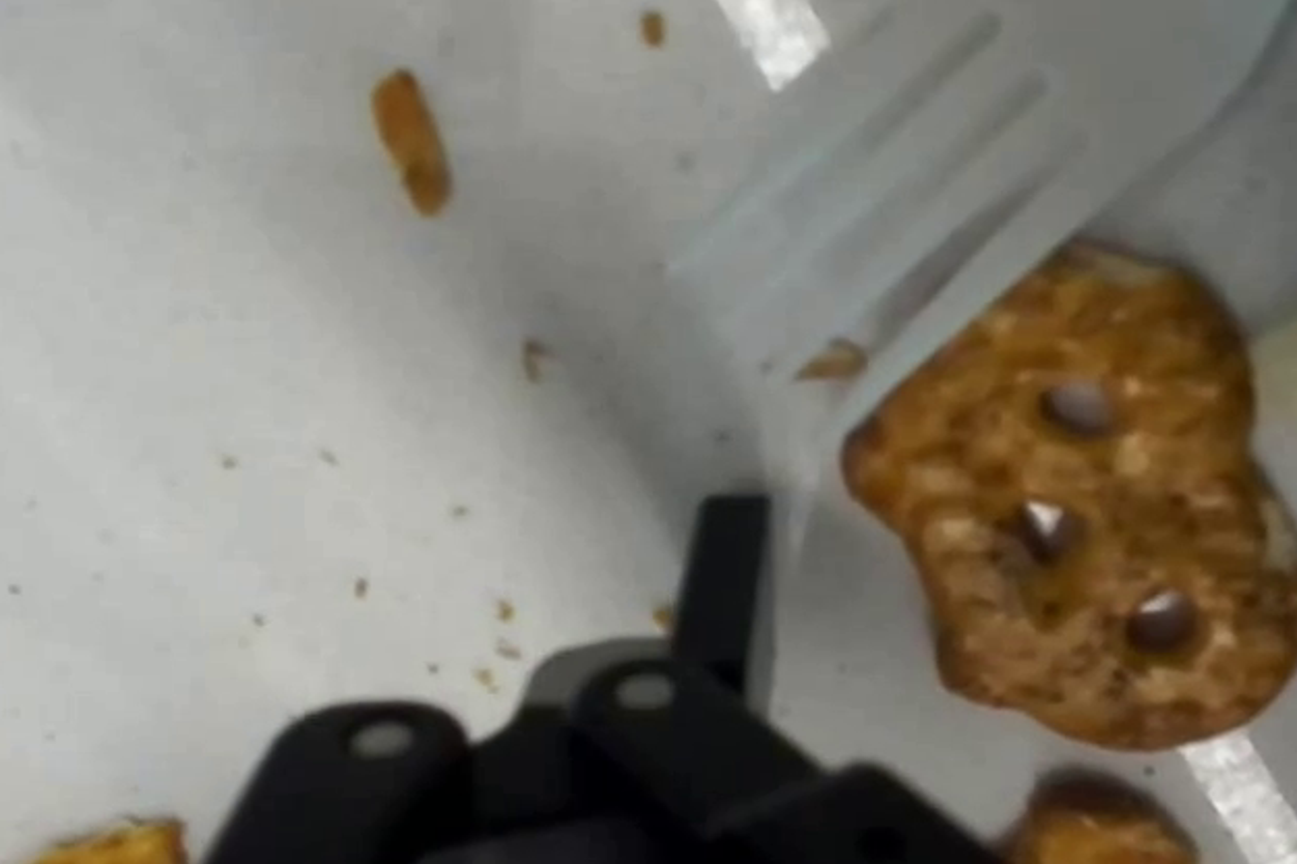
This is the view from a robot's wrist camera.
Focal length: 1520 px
Operator: For my lab report, what is the width of the pretzel at (x=1113, y=490)? Report lengths in m. Tell me briefly.
Robot: That'd be about 0.037 metres.
Operator: In this picture, how far from the camera is the bench at (x=110, y=291)? Report lengths in m. Tell me briefly.
Robot: Close to 0.156 metres.
Operator: Distance of the pretzel at (x=1113, y=490) relative to the bench at (x=110, y=291)? Report lengths in m. Tell me briefly.
Robot: Around 0.105 metres.
